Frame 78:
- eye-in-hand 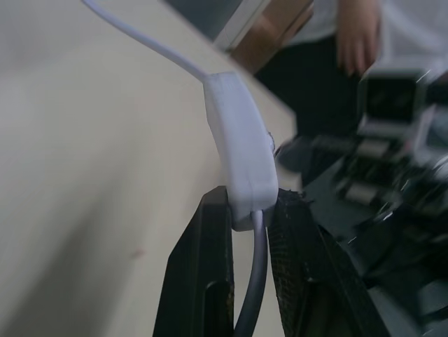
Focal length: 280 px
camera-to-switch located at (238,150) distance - 3 inches
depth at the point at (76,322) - 5 inches
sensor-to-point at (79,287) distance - 6 inches
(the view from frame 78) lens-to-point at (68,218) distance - 6 inches
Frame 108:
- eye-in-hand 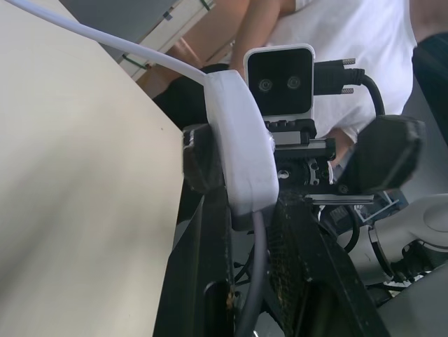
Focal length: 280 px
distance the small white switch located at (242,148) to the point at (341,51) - 30 inches
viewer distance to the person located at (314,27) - 27 inches
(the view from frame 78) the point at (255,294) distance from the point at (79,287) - 5 inches
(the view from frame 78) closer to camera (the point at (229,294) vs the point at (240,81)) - the point at (229,294)
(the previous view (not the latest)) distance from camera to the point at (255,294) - 3 inches
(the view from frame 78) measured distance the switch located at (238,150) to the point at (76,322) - 5 inches
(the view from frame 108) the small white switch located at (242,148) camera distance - 3 inches
